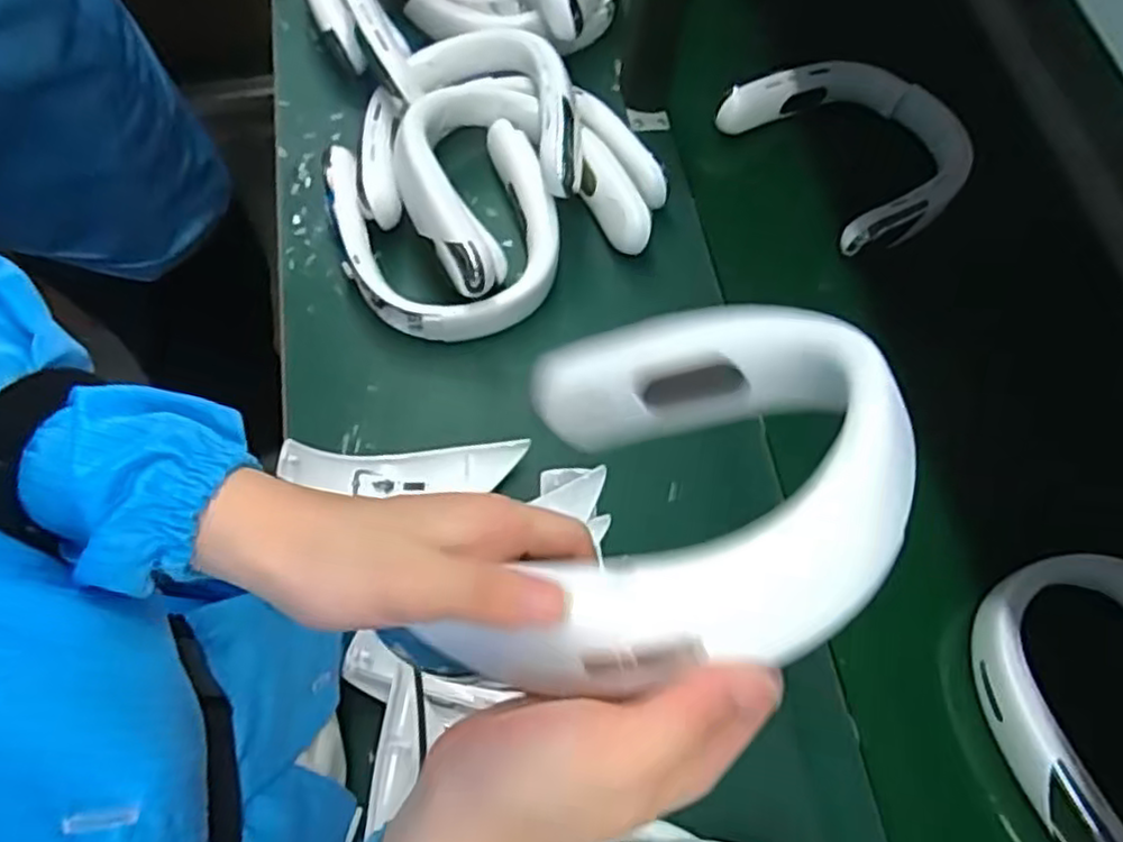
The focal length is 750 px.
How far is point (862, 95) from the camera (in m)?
0.726
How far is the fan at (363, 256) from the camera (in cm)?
66.1
